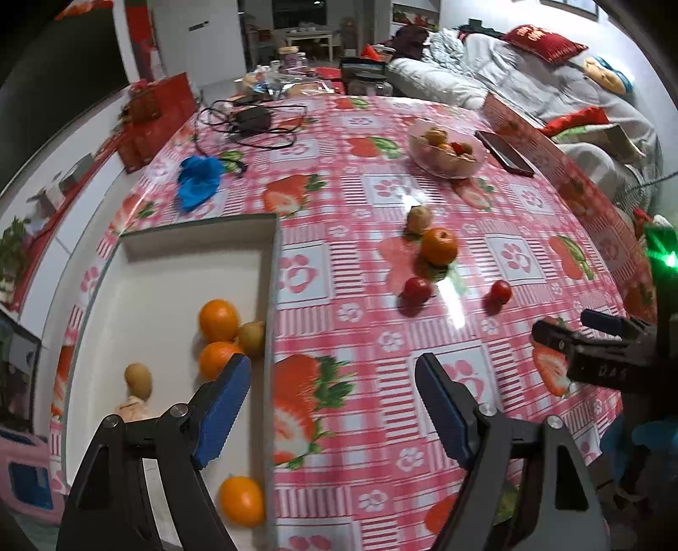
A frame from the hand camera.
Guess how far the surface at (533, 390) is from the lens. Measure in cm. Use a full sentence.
Seen from the camera, the surface at (533, 390) lies at a depth of 16.8 centimetres.

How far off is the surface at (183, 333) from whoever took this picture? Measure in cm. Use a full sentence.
In camera coordinates, the surface at (183, 333) has a depth of 20.3 centimetres.

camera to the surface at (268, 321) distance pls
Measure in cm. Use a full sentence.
Seen from the camera, the surface at (268, 321) lies at a depth of 17.5 centimetres.

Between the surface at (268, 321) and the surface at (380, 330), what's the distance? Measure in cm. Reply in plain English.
Straight-line distance, the surface at (268, 321) to the surface at (380, 330): 8.9 centimetres.

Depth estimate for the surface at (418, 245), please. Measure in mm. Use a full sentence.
The surface at (418, 245) sits 255 millimetres from the camera.

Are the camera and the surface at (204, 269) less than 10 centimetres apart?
Nope.

